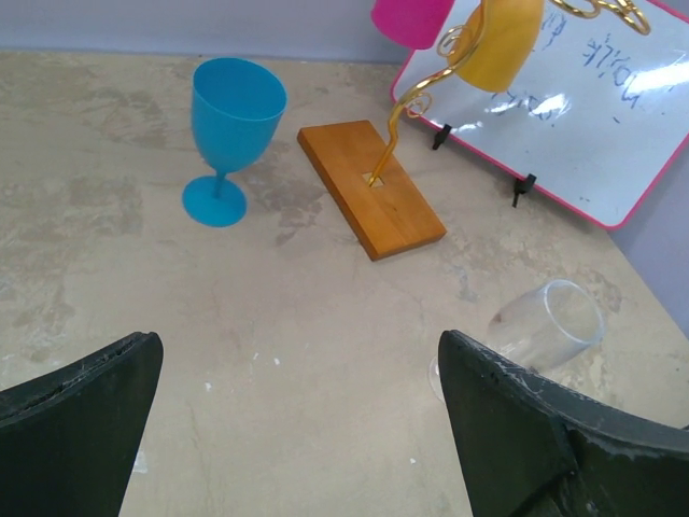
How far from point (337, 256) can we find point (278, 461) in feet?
0.792

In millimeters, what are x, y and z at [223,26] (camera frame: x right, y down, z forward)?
(-179, -341, 672)

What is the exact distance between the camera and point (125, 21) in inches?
23.67

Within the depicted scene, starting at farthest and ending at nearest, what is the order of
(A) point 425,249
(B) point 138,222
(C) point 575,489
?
(A) point 425,249 > (B) point 138,222 > (C) point 575,489

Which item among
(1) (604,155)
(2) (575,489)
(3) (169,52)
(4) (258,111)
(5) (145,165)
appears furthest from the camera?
(1) (604,155)

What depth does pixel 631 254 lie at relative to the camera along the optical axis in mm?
820

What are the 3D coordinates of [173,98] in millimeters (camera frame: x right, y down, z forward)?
(-226, -211, 600)

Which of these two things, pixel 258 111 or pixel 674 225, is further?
pixel 674 225

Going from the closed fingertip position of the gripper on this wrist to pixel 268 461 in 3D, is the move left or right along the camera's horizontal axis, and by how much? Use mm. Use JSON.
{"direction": "left", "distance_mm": 52}

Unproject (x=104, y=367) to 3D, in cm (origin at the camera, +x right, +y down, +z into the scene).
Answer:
(-5.7, 2.6, 10.6)

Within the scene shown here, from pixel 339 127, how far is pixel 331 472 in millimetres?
449

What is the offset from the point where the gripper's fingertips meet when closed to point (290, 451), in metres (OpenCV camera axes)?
(-0.035, 0.149, 0.268)

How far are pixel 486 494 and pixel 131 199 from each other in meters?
0.485

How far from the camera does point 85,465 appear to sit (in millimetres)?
97

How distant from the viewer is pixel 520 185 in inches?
28.72

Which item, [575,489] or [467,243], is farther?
[467,243]

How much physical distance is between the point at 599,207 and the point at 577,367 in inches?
10.67

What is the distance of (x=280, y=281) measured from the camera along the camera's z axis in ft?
1.666

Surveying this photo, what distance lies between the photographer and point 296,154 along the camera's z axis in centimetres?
62.5

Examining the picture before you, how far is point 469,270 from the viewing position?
625mm

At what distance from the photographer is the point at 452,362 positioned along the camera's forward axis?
0.441 feet

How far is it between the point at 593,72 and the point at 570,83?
3.4 cm

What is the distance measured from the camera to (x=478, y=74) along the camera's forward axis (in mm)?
516

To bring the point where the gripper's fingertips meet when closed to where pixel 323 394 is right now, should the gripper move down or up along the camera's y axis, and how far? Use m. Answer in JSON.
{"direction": "down", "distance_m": 0.108}

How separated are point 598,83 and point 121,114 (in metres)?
0.668

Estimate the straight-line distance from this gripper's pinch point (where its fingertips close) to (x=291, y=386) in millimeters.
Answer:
320

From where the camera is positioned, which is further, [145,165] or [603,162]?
[603,162]
